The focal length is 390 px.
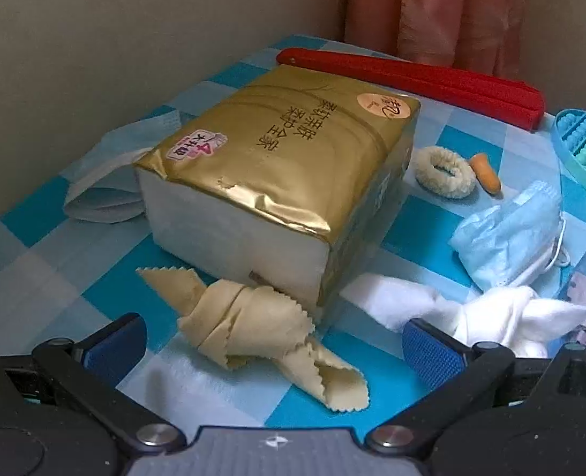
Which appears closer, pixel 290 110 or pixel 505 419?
pixel 505 419

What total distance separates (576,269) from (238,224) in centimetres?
17.9

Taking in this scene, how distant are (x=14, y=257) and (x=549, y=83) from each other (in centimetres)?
117.6

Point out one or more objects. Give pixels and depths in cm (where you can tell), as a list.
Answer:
- gold tissue pack (290, 175): 15.8 cm
- knotted white cloth (482, 315): 15.1 cm
- blue face mask (511, 234): 18.8 cm
- folded red fan (419, 84): 35.4 cm
- knotted tan cloth (260, 331): 15.2 cm
- cream hair tie (445, 172)

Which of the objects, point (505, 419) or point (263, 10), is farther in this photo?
point (263, 10)

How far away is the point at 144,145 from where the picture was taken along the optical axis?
0.674 ft

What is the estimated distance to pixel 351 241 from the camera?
0.17 metres

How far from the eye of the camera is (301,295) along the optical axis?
0.535 ft

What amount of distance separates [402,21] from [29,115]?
466mm

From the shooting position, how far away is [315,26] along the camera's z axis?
511 millimetres

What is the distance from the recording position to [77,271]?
19.4 centimetres

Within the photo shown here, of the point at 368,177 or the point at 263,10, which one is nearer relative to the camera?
the point at 368,177

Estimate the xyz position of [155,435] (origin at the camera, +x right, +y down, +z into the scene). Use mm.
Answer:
(-22, 32, 56)

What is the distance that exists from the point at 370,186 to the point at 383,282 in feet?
0.14

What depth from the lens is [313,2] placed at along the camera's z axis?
0.48 metres

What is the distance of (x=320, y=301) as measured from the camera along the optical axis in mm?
162

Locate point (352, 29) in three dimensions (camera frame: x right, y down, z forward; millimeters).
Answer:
(97, -326, 562)

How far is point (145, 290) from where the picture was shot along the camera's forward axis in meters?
0.19
